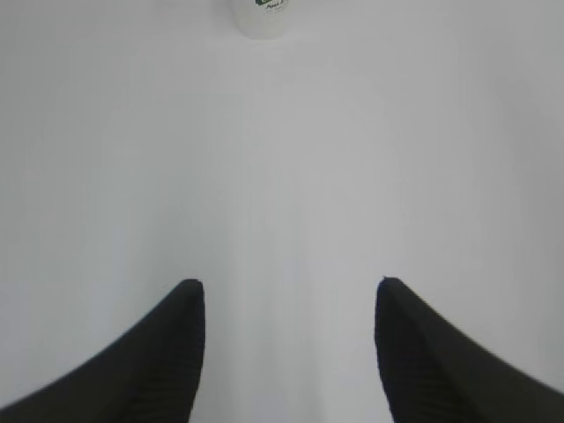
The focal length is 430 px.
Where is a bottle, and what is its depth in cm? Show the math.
Position in the image: (261, 18)
Endpoints: (236, 19), (286, 19)
Span in pixels = 286 − 236 = 50 px
Physical span ≈ 5.5 cm
Depth = focal length × physical span ÷ span in pixels = 430 × 5.5 ÷ 50 = 47.3 cm
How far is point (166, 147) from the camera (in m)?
0.42
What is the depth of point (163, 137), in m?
0.42
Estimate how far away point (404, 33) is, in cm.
49.2
